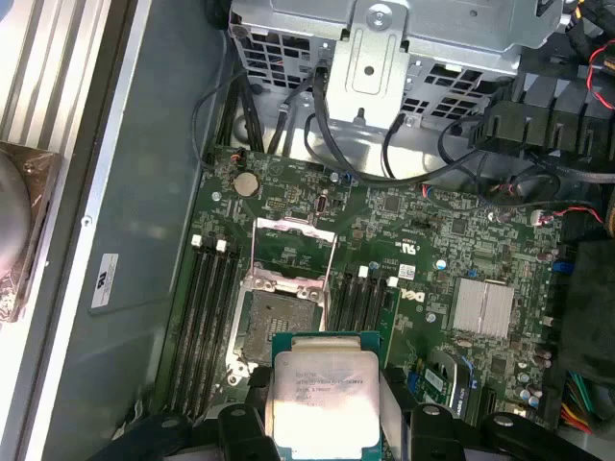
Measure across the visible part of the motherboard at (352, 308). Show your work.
Physical size ≈ 30.5 cm
Edges: (179, 276), (543, 344)
Size in the image = √((543 - 179)² + (344 - 276)²) = 370 px
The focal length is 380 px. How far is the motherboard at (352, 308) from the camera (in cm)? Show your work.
Depth = focal length × physical size / size in the image = 380 × 30.5 / 370 = 31.3 cm
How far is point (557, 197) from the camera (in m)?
0.312
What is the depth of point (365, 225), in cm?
31.8
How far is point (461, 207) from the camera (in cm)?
31.8
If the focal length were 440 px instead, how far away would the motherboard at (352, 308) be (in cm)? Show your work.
Depth = focal length × physical size / size in the image = 440 × 30.5 / 370 = 36.3 cm
